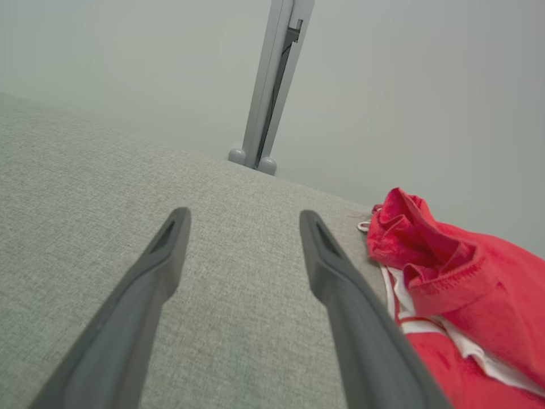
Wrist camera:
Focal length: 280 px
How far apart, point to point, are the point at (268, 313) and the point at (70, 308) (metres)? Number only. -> 0.105
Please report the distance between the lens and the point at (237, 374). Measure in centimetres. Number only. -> 13.1
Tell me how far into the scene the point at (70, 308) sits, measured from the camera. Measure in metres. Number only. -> 0.130
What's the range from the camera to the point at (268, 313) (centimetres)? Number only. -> 16.2
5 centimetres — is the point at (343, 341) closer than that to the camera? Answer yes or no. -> No
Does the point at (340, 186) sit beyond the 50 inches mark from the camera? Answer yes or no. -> No
